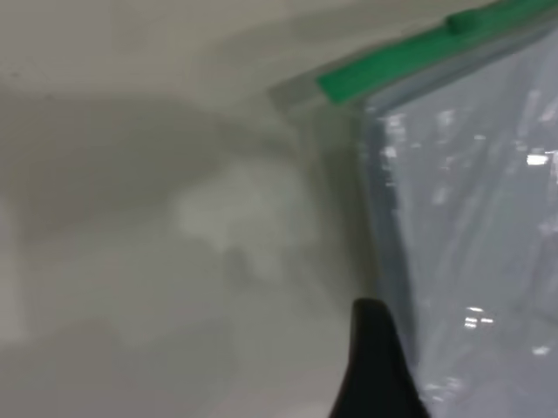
If I'm looking through this camera, how far away is the point at (181, 316)? Measure in centimeters. Round it. approx. 16 cm
How far is the point at (214, 120) from me, looking through this camera? Measure in centimeters. Round it. approx. 16 cm
More than 30 cm between the camera and the point at (299, 360)? no
If I drew a straight line from the point at (139, 305) to the point at (156, 168), how long would it be? Measure in centimeters. Round it. approx. 4 cm
how far away is the point at (299, 360) from the point at (112, 172)
Measure in centimeters. Round it. approx. 9 cm
How far would I have to move to get from the point at (251, 39) to the point at (214, 120) in a straight line? Measure in centimeters. Round it. approx. 3 cm
Tell me how far into the scene the point at (112, 172) sits, measured from the camera. Measure in centimeters. Round it. approx. 15 cm
Please tell me the depth of the point at (251, 39) as seen from the camera. Measure in centimeters. Round it. approx. 16 cm
